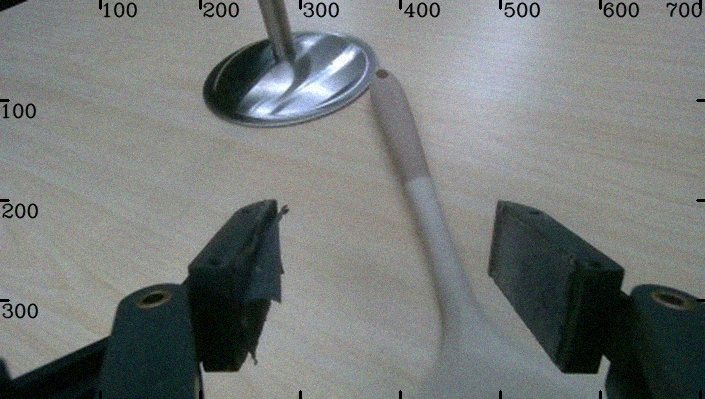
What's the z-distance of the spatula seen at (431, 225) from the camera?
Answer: Along the camera's viewing axis, the spatula seen at (431, 225) is 18.4 centimetres out.
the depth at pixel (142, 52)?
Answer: Measured from the camera, pixel (142, 52) is 36.7 centimetres away.
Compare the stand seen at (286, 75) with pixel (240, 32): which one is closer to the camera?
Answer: Comparing the stand seen at (286, 75) and pixel (240, 32), the smaller distance from the camera belongs to the stand seen at (286, 75).
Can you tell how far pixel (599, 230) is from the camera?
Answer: Pixel (599, 230) is at a depth of 18.0 centimetres.
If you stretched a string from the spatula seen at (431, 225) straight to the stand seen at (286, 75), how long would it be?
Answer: A string stretched from the spatula seen at (431, 225) to the stand seen at (286, 75) would measure 18.3 centimetres.
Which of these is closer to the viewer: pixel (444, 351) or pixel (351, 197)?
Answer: Weighing pixel (444, 351) against pixel (351, 197) for camera distance, the nearer is pixel (444, 351).
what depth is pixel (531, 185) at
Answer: Looking through the camera, pixel (531, 185) is about 20.3 centimetres away.
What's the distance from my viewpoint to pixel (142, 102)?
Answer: From where the picture was taken, pixel (142, 102) is about 30.5 centimetres away.
